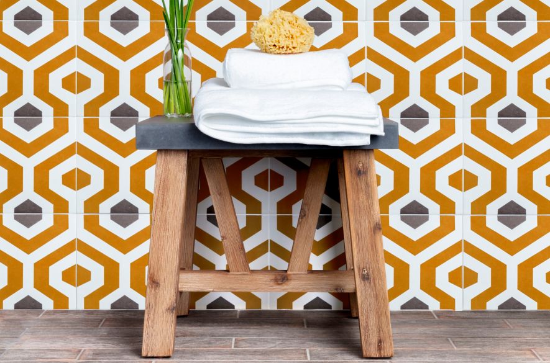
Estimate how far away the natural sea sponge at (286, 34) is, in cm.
209.2
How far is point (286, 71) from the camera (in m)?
2.063
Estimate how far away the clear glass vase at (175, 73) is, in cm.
211.5
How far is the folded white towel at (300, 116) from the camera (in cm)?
193.9
